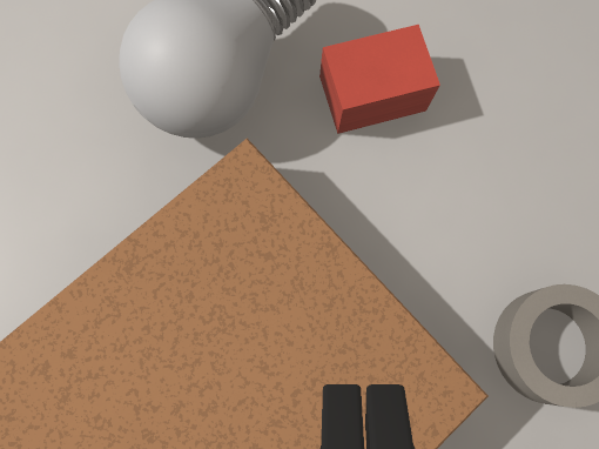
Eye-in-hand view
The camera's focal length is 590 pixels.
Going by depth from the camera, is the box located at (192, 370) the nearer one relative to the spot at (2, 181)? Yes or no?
yes
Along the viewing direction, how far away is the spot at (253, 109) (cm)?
26.7 cm
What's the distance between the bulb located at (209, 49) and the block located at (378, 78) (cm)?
7.1 cm
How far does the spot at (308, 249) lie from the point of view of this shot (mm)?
220 mm
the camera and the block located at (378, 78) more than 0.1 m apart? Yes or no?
yes
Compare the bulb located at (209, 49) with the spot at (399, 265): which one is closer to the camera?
the bulb located at (209, 49)
